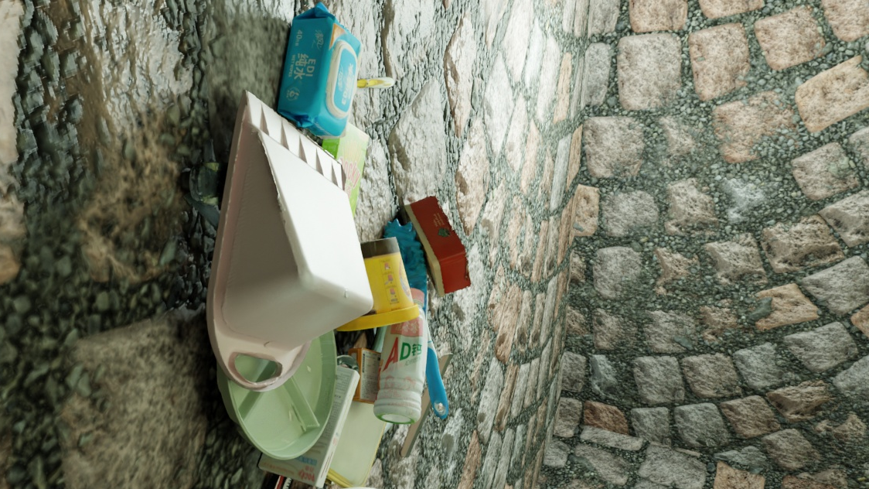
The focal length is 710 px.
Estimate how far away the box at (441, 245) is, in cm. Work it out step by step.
Opposite edges: (422, 198), (459, 289)
Real span across the view: about 16.3 cm
Span in pixels = sqrt((459 - 422)^2 + (289 - 198)^2) = 98 px
Distance = focal length * real span / span in pixels = 710 * 16.3 / 98 = 118.1 cm
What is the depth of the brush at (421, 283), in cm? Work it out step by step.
Opposite edges: (396, 219), (449, 412)
Real span across the view: about 32.1 cm
Span in pixels = sqrt((449 - 396)^2 + (412 - 219)^2) = 200 px
Distance = focal length * real span / span in pixels = 710 * 32.1 / 200 = 114.0 cm
